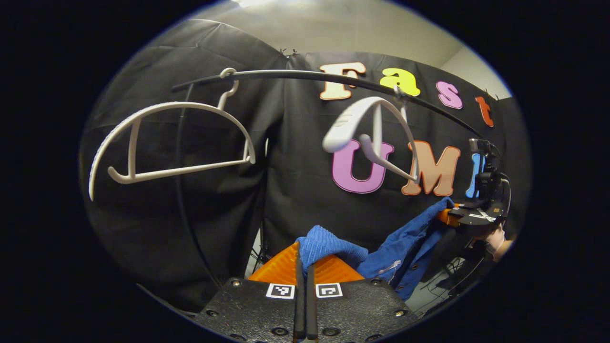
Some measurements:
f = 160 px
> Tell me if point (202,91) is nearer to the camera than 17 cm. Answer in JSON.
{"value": false}
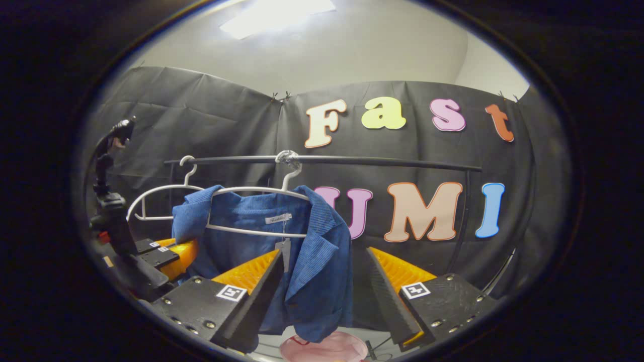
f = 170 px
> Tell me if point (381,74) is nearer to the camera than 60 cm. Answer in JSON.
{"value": false}
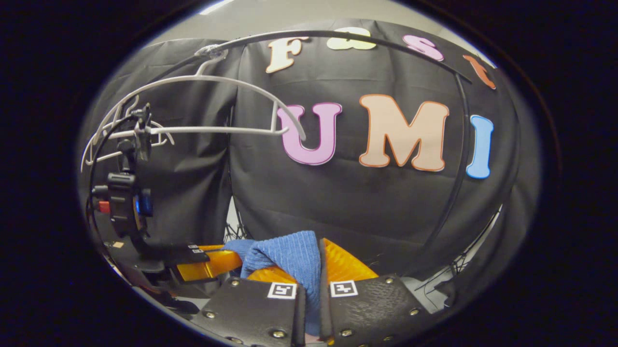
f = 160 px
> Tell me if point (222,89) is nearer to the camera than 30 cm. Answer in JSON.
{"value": false}
